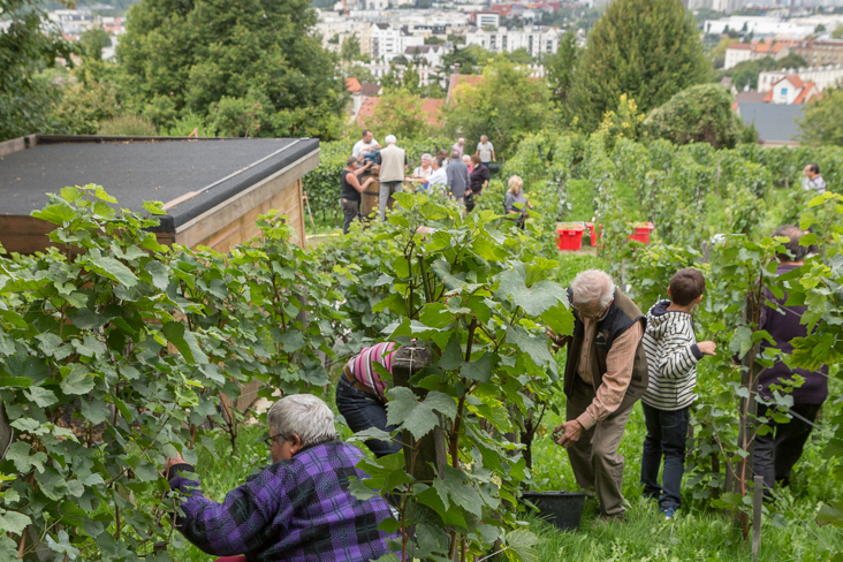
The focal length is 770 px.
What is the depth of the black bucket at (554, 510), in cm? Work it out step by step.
Endpoints: (522, 496), (584, 501)
Actual size ≈ 36.6 cm
Apparent size = sqrt((584 - 522)^2 + (501 - 496)^2) = 62 px
Distance from the camera = focal length * actual size / apparent size = 770 * 36.6 / 62 = 454.5 cm
